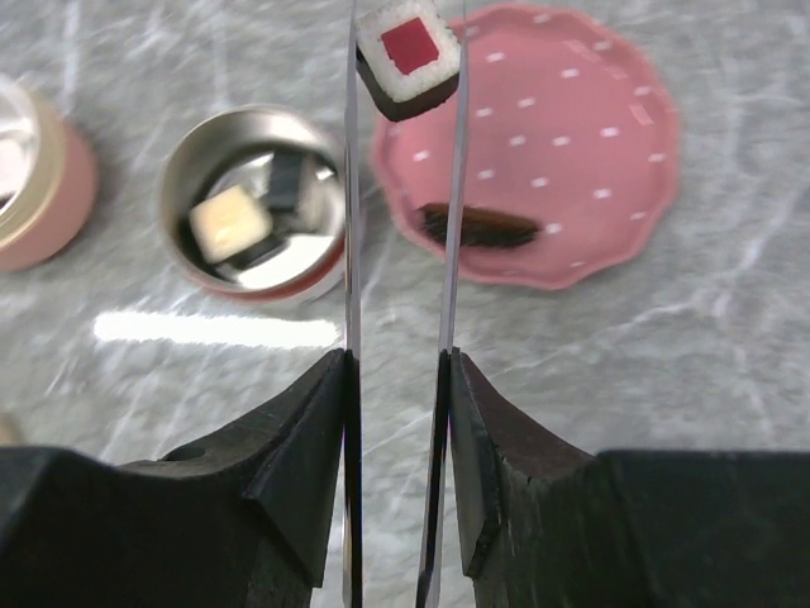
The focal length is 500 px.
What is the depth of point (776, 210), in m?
0.331
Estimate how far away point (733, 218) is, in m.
0.331
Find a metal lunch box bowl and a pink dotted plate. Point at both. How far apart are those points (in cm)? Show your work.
Metal lunch box bowl: pixel (225, 152), depth ≈ 31.1 cm
Pink dotted plate: pixel (572, 152), depth ≈ 33.0 cm
Offset in the image plane ≈ 22.4 cm
Depth offset = 33.0 - 31.1 = 1.9 cm
Total distance = √(offset in the image plane² + depth offset²) = √(22.4² + 1.9²) = 22.5 cm
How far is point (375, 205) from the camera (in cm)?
33.5
